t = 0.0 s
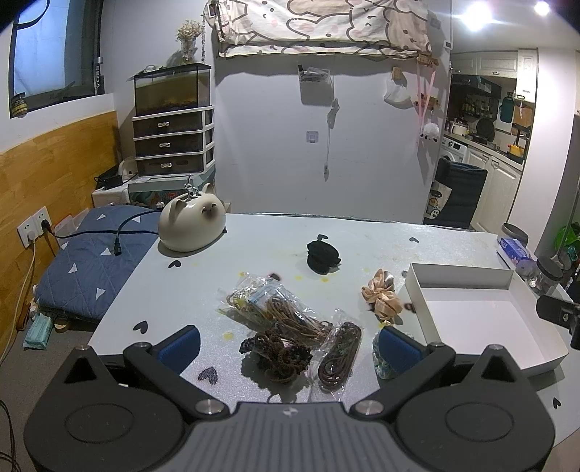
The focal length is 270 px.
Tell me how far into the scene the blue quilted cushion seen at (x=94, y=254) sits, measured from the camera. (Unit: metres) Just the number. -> 0.723
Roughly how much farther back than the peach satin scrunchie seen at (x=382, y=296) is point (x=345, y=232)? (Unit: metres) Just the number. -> 0.235
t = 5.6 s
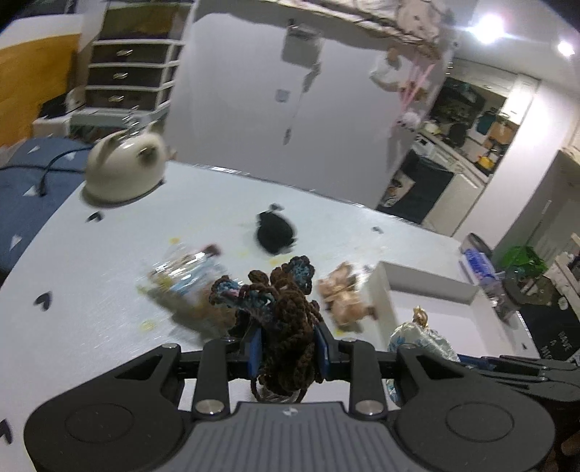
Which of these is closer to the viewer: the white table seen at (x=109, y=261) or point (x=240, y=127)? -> white table seen at (x=109, y=261)
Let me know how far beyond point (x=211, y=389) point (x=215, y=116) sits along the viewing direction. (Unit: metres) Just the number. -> 0.959
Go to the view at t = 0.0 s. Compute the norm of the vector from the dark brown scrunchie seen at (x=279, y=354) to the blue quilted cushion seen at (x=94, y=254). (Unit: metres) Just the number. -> 0.760
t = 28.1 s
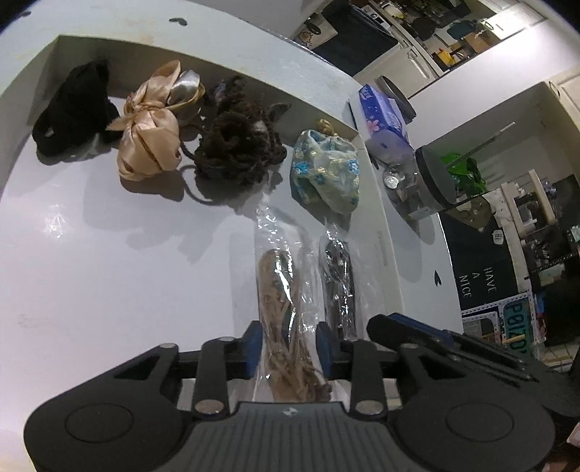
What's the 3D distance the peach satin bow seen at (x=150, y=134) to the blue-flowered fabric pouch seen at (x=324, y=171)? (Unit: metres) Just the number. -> 0.141
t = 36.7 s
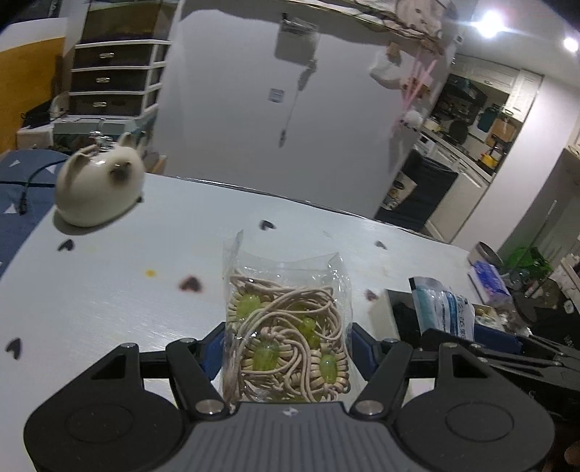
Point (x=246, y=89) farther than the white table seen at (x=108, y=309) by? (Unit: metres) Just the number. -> 0.620
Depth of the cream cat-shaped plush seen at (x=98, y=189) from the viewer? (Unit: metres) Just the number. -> 0.320
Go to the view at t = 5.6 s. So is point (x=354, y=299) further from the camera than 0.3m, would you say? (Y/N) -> Y
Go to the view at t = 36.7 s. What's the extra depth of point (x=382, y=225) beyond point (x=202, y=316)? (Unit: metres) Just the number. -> 0.324
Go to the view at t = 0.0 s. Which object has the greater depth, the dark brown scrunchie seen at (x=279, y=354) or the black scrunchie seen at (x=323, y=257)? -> black scrunchie
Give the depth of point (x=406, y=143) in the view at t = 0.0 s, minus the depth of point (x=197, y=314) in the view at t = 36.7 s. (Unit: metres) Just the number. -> 0.831
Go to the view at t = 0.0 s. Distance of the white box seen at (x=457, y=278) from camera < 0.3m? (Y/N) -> N
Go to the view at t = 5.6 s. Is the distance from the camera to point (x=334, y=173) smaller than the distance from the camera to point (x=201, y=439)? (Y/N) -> N
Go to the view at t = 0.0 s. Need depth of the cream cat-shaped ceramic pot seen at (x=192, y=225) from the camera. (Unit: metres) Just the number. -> 0.558
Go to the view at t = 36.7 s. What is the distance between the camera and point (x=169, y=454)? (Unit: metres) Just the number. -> 0.041
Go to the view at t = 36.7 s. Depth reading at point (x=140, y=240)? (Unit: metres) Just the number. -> 0.371
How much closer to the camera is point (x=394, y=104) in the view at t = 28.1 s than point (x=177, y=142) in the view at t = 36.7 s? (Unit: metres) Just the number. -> 0.661
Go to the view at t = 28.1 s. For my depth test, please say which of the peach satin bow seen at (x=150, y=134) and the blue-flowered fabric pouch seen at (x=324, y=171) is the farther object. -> blue-flowered fabric pouch
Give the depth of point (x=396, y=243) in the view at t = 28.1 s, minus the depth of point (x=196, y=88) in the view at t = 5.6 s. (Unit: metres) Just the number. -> -0.589
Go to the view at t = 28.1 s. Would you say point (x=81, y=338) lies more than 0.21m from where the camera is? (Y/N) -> N
